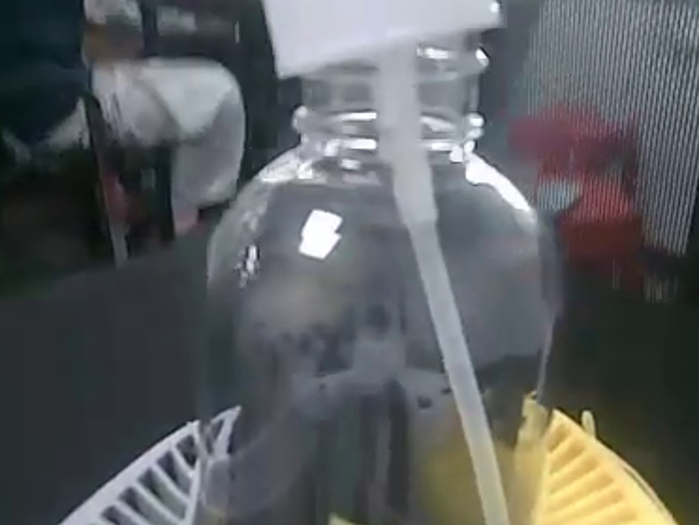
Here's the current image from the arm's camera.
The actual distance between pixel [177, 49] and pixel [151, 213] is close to 0.4 m.
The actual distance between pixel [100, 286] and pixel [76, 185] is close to 1.4 m.
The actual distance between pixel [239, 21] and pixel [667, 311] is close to 1.9 m.
